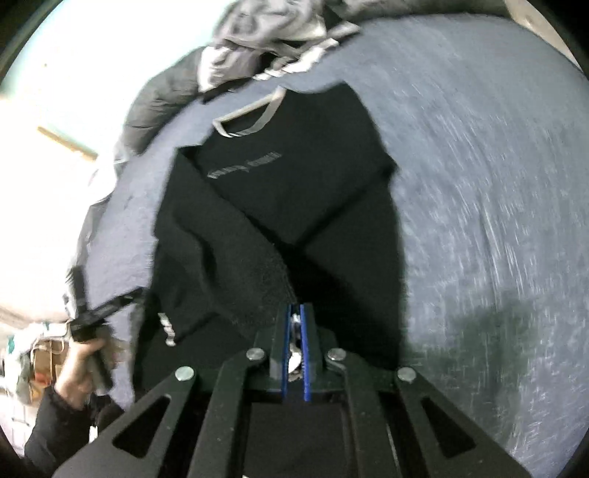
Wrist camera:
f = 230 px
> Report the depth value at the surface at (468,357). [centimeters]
roughly 12.2 cm
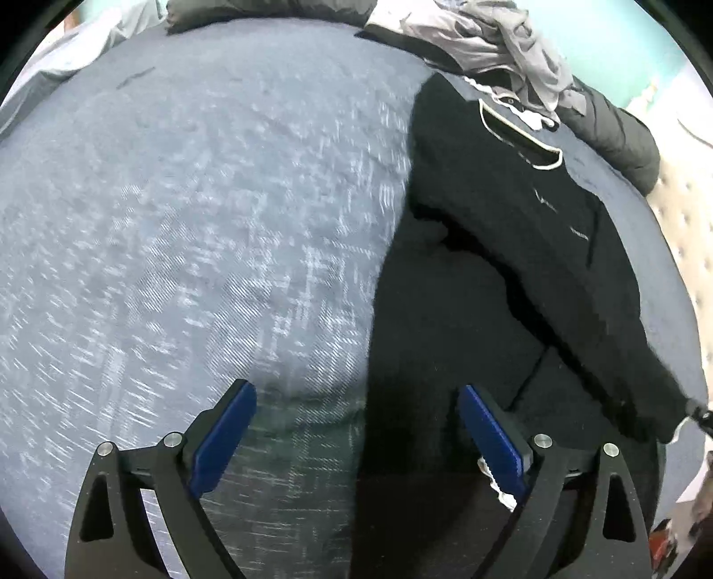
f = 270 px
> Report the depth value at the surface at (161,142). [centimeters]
roughly 15.6 cm
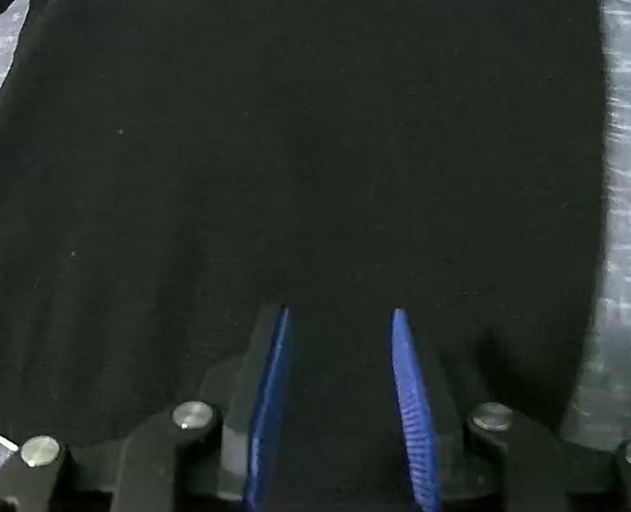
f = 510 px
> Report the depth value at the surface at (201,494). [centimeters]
roughly 7.3 cm
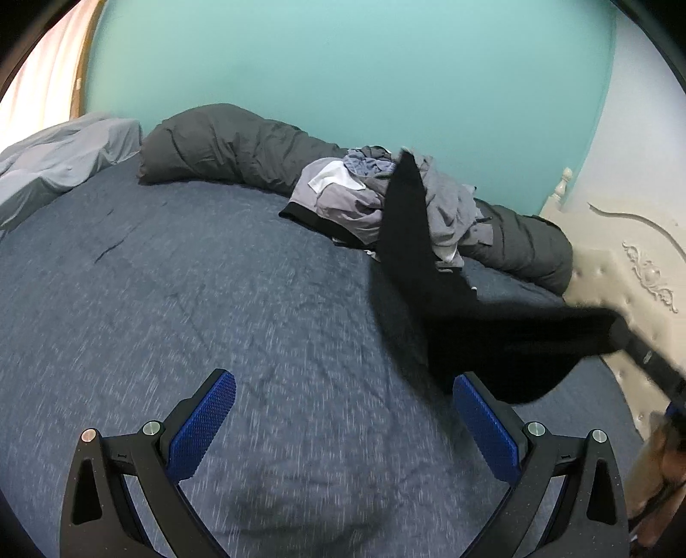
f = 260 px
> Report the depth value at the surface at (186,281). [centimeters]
roughly 40.3 cm
